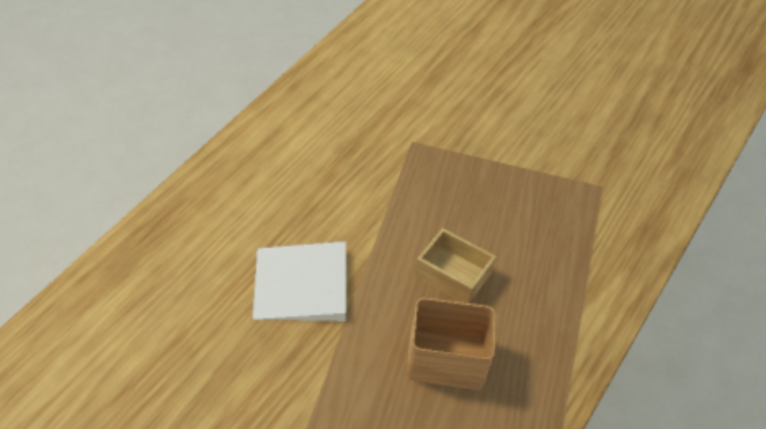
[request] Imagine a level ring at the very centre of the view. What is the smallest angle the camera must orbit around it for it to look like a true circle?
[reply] about 41°
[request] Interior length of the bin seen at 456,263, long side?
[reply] about 6.3cm
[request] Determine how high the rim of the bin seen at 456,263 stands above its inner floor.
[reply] about 2.8cm
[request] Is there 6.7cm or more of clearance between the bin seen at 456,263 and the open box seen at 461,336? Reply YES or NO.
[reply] NO
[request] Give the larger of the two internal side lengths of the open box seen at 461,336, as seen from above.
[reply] about 7.7cm
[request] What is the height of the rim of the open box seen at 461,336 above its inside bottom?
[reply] about 5.8cm
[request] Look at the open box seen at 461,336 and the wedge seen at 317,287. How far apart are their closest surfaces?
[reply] about 7.2cm
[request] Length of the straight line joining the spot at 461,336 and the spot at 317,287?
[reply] about 16.5cm
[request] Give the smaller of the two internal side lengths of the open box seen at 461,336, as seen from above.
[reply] about 6.0cm
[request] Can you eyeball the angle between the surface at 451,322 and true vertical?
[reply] about 0°
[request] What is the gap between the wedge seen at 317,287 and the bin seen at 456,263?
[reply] about 7.9cm
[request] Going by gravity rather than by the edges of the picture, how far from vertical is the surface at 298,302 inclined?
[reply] about 81°
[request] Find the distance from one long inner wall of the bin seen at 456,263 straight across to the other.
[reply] about 4.8cm
